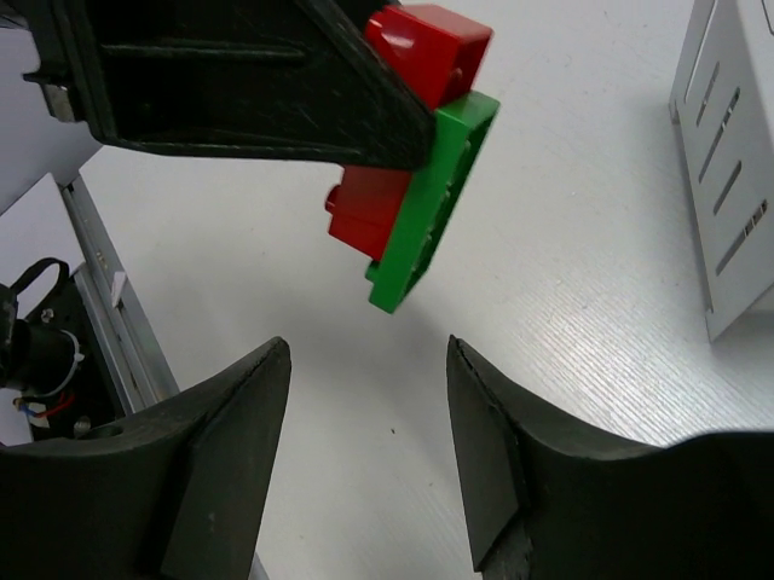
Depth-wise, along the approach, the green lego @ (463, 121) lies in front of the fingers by 22 mm.
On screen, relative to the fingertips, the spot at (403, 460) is lower.
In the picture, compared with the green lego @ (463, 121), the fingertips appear lower.
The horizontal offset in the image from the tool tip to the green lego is 24 mm right.
